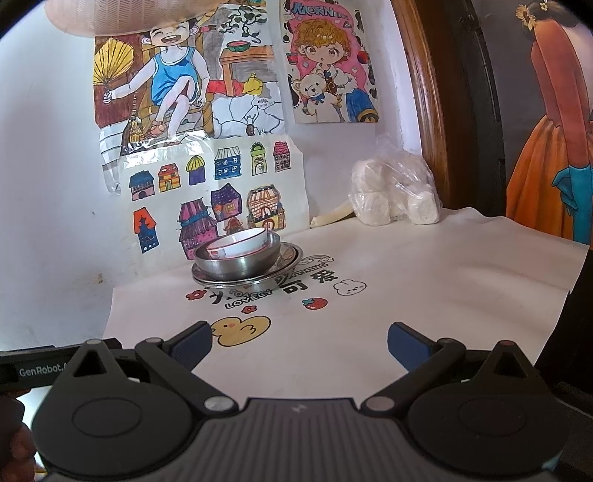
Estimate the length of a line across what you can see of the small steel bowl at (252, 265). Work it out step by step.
Actual span ≈ 11.3 cm
Edge pixels: (197, 266), (279, 251)
Span in pixels = √((279 − 197)² + (266 − 251)²) = 83 px
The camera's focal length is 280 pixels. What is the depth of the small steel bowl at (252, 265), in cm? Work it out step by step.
Distance = focal length × actual span ÷ span in pixels = 280 × 11.3 ÷ 83 = 38.1 cm
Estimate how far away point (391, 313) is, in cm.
27.5
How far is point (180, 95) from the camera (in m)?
0.41
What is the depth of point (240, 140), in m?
0.49
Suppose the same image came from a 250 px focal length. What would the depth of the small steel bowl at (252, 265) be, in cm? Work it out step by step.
Distance = focal length × actual span ÷ span in pixels = 250 × 11.3 ÷ 83 = 34.0 cm
